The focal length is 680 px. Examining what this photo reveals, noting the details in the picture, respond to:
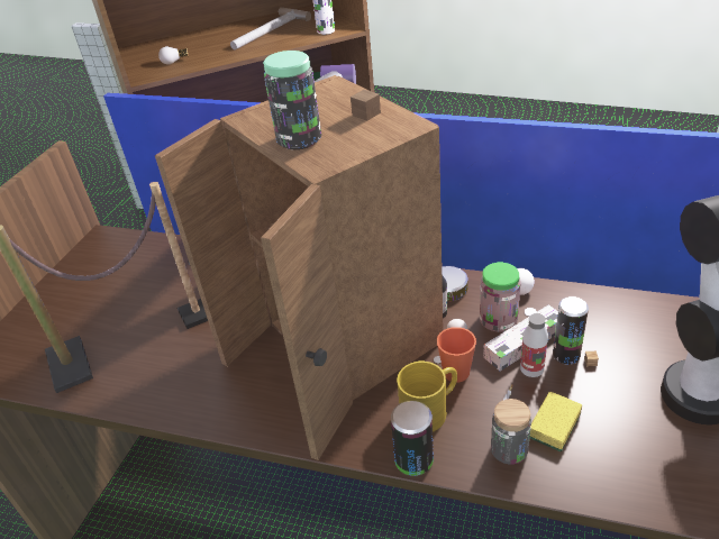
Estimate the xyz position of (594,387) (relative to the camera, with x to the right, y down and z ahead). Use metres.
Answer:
(0.436, 0.220, 1.238)

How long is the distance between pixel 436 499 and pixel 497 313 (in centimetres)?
74.8

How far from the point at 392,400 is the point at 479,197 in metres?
0.621

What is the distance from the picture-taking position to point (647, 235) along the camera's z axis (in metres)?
1.580

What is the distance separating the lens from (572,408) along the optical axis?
1.175 metres

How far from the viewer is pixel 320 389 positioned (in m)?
1.117

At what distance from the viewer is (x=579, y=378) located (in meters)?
1.258

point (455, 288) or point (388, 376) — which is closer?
point (388, 376)

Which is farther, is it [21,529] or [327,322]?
[21,529]

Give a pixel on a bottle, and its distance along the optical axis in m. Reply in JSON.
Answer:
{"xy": [534, 346], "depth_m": 1.220}

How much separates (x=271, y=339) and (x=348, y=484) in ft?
2.268

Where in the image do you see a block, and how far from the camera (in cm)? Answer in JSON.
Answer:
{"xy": [365, 104], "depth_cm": 108.1}

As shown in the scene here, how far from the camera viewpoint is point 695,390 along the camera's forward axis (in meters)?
1.145

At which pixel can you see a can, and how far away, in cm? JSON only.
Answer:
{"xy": [412, 437], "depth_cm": 106.2}

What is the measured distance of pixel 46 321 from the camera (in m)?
1.323

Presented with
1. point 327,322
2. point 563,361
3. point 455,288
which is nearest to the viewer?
point 327,322

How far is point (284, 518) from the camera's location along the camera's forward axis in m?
1.851

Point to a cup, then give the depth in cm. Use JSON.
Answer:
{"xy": [456, 345], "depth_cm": 129.2}

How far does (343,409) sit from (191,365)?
0.351 metres

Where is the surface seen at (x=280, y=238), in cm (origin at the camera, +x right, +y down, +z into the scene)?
(-10.4, -4.0, 89.5)

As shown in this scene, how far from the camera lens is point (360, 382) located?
1258mm
